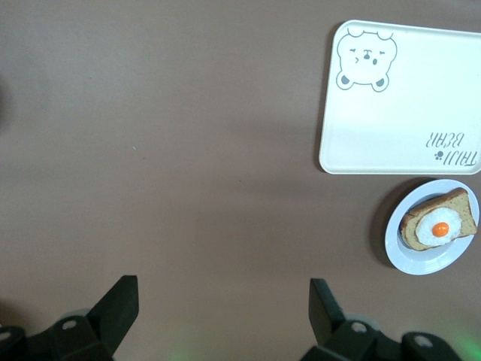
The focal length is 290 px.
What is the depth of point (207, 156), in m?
0.519
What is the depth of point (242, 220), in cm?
56.6
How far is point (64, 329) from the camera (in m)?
0.102
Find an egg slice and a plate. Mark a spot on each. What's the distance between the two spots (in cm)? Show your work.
Egg slice: pixel (440, 226), depth ≈ 59.4 cm
Plate: pixel (401, 113), depth ≈ 55.4 cm
Difference in the image plane ≈ 24.4 cm
Depth difference = 59.4 - 55.4 = 4.0 cm
Total distance = √(difference in the image plane² + depth difference²) = √(24.4² + 4.0²) = 24.7 cm
